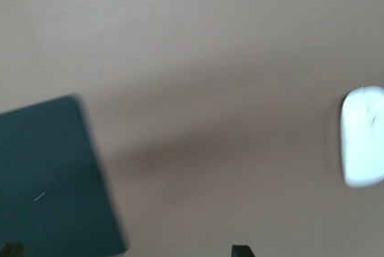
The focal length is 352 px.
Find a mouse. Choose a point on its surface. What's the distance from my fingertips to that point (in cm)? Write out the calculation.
Where the fingertips would meet: at (128, 253), depth ≈ 16.4 cm
Mouse: at (370, 137), depth ≈ 40.3 cm
Forward = object depth - fingertip depth = 40.3 - 16.4 = 23.9 cm
Right of the fingertips ≈ 26.5 cm
Down from the fingertips ≈ -4.2 cm
Total distance = √(forward² + right² + down²) = √(23.9² + 26.5² + (-4.2)²) = 35.9 cm
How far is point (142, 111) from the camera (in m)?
0.398
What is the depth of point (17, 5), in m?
0.368
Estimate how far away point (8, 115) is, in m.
0.392
